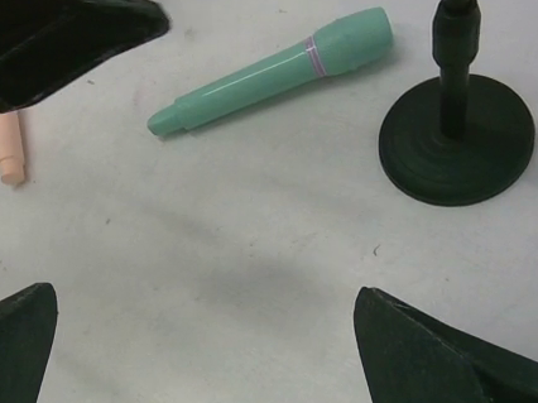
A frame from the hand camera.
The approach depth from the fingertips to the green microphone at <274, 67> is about 12.3 inches.
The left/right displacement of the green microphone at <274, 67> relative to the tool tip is 2.2 inches right.
